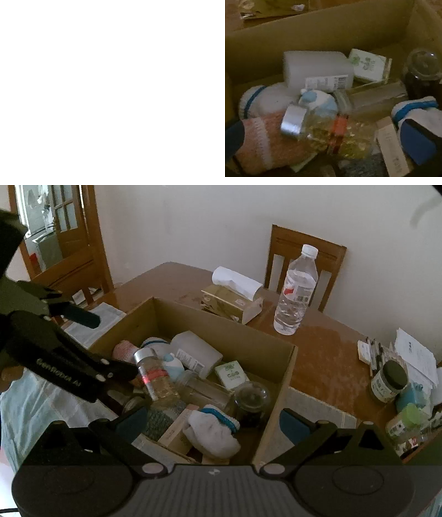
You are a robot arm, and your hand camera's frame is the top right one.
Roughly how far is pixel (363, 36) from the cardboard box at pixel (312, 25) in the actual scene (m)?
0.087 m
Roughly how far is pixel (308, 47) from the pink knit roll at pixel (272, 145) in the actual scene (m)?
0.147 m
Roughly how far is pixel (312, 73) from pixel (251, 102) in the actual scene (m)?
0.085 m
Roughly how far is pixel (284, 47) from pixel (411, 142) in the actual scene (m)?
0.237 m
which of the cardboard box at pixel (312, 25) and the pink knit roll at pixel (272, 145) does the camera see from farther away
The cardboard box
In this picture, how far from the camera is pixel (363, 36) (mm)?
355 mm
